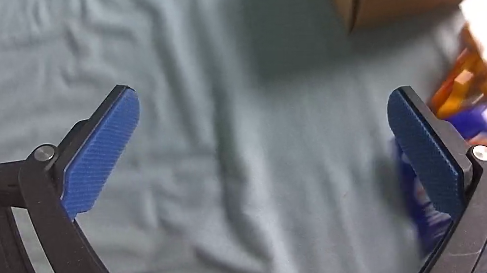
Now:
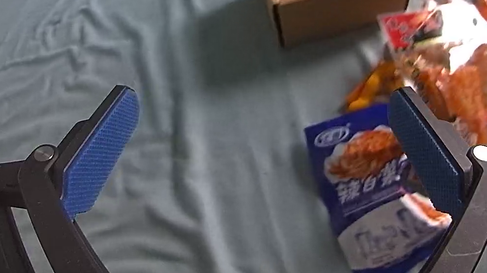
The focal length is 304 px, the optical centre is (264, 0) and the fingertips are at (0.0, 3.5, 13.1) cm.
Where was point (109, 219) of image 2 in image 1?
[144, 256]
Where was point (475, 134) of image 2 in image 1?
out of view
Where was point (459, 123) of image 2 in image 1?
out of view
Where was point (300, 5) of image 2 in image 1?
out of view
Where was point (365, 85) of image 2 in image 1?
[453, 83]
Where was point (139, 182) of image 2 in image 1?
[179, 211]
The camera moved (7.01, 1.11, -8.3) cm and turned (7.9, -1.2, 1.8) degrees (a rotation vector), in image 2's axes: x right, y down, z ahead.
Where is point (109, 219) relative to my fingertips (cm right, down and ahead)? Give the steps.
Match in image 1: (144, 256)
Lens distortion: too large to triangulate
Depth ≈ 22.2 cm
Right of the camera ≈ -15.9 cm
Down from the camera ≈ 22.6 cm
Offset = (right, down, depth) - fingertips = (-15.9, 22.6, 22.2) - (0.0, 3.5, 13.1) = (-15.9, 19.1, 9.1) cm
If I closed now, would that point be between the fingertips? no
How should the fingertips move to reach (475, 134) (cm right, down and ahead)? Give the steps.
Match in image 1: out of view, so can't triangulate
Depth ≈ 20.9 cm
Right of the camera ≈ 19.4 cm
Down from the camera ≈ 12.3 cm
Offset = (right, down, depth) - fingertips = (19.4, 12.3, 20.9) - (0.0, 3.5, 13.1) = (19.4, 8.8, 7.8) cm
If I closed now, would that point be between the fingertips? no
